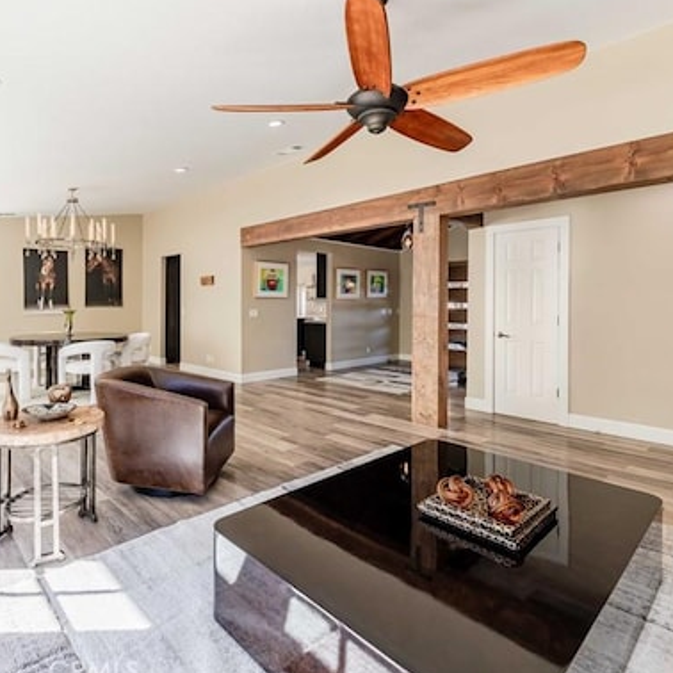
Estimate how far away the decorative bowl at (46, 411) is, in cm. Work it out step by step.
Opposite edges: (22, 410), (75, 408)
Physical size: about 27.8 cm
Size in pixels = sqrt((75 - 22)^2 + (410 - 408)^2) = 53 px
Focal length: about 490 px
Distance = focal length * physical size / size in pixels = 490 * 27.8 / 53 = 257.0 cm
